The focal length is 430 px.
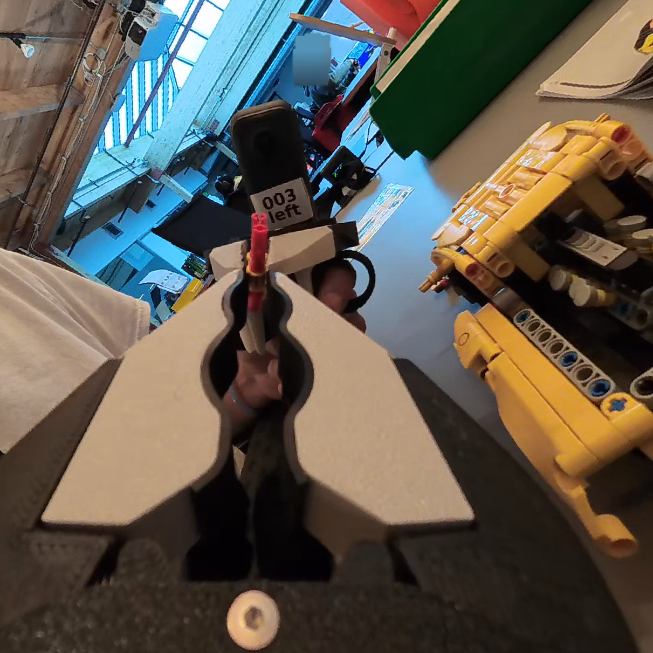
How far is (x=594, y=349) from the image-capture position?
0.183 m

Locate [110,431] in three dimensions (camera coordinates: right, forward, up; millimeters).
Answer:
(-40, 73, -19)

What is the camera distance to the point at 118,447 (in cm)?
7.0

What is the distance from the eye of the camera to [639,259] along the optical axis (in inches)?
5.99

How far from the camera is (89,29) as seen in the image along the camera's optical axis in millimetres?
4171

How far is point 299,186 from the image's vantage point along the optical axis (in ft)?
0.976

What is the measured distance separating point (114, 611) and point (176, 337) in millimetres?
59

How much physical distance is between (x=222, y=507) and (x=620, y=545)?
9.73 inches

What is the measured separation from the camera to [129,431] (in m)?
0.074

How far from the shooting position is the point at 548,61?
461 mm

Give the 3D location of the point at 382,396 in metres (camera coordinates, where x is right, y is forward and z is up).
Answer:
(0.009, 0.089, -0.014)

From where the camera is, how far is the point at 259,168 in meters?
0.289

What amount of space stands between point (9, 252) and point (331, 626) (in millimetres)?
506

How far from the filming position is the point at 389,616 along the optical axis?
0.171 ft

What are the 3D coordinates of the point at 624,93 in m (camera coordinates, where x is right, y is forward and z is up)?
(0.176, 0.298, 0.144)

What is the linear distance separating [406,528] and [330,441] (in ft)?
0.060
